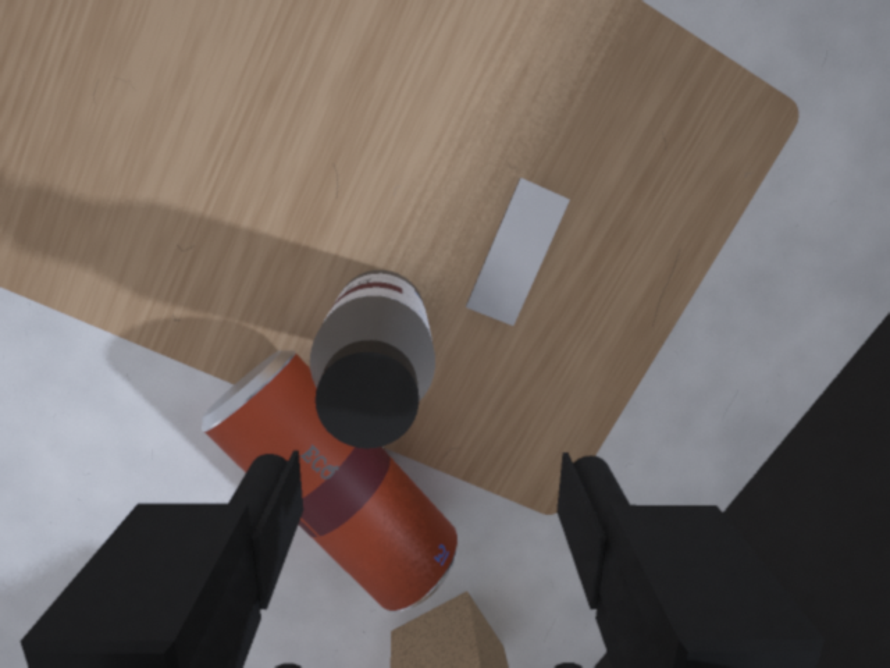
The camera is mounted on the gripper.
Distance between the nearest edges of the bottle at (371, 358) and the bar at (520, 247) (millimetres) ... 21 millimeters
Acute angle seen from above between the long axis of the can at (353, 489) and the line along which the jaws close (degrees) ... 51°
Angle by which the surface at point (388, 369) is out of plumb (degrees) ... 90°
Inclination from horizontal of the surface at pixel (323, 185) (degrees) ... 0°
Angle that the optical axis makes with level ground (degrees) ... 75°
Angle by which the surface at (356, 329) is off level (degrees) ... 69°
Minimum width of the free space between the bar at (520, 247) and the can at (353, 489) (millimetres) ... 77 millimeters
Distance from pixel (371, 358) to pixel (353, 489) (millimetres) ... 109 millimeters
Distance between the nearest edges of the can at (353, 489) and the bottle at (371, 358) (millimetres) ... 17 millimeters
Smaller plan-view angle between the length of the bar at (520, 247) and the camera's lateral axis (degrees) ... 68°
